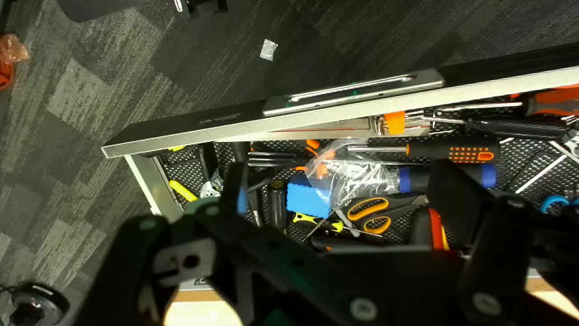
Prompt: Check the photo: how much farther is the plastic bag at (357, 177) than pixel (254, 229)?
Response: 36.8 cm.

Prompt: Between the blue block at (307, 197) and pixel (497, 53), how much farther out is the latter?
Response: 57.4 cm.

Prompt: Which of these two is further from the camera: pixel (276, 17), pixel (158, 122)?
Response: Pixel (276, 17).

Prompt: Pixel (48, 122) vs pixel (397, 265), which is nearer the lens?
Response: Pixel (397, 265).

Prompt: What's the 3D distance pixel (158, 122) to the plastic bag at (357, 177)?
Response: 30.0 cm.

